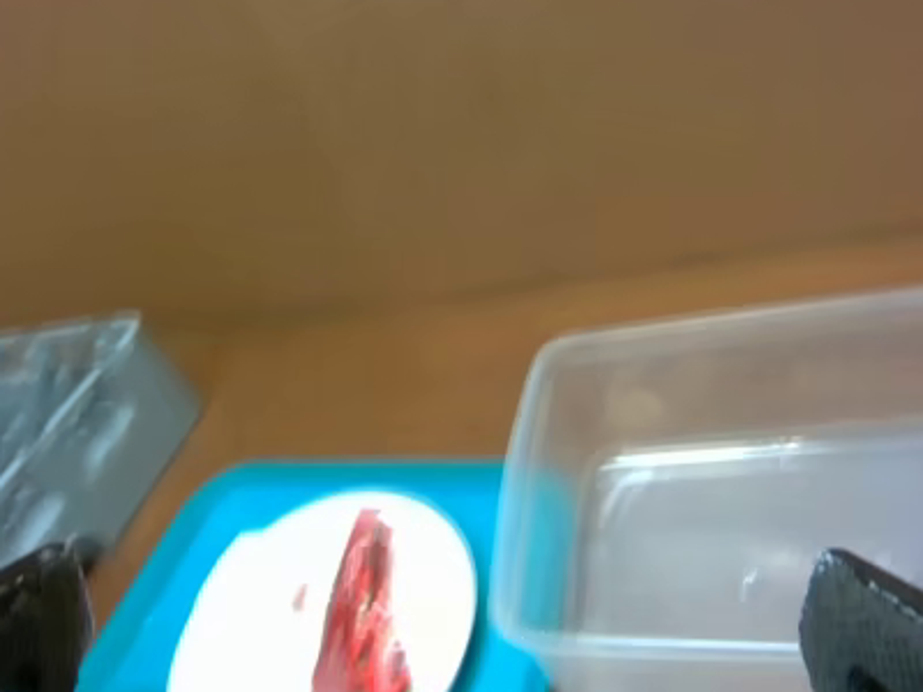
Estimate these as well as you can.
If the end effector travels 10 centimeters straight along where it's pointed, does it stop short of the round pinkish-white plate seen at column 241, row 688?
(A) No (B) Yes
B
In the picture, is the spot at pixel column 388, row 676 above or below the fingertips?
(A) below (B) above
A
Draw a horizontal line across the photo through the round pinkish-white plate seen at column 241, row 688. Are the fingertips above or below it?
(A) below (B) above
B
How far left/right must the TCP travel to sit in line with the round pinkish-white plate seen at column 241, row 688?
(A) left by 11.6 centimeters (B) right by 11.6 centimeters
A
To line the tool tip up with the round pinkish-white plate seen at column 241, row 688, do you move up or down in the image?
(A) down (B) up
A
